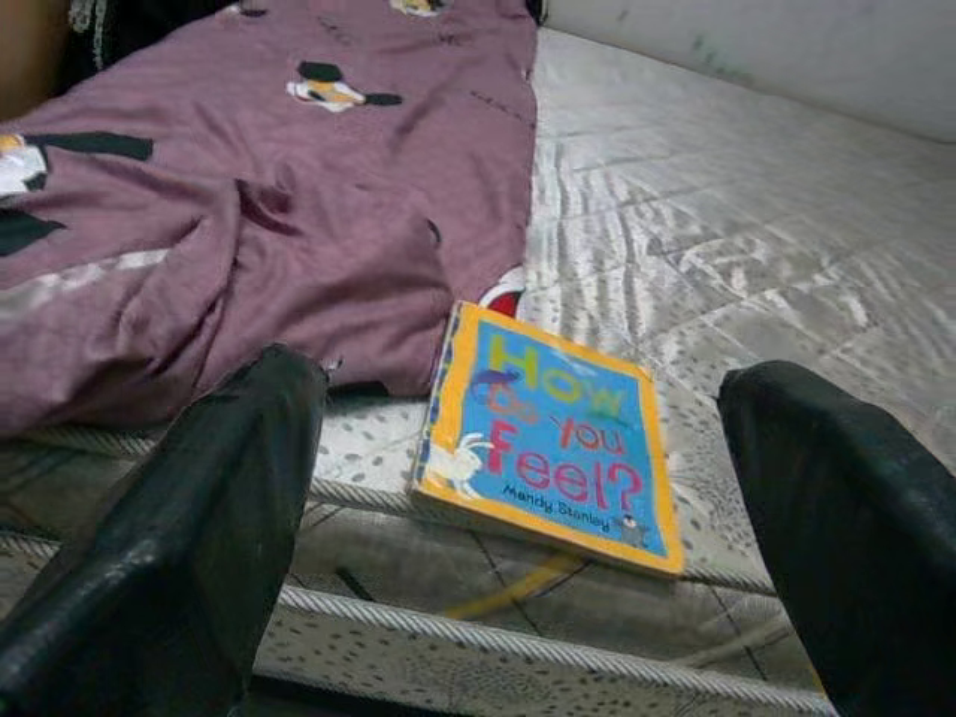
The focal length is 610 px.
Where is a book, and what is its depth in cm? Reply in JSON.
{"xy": [542, 432], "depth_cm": 39.3}
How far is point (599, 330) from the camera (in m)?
0.528
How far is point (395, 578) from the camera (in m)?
0.350
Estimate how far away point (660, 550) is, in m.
0.355
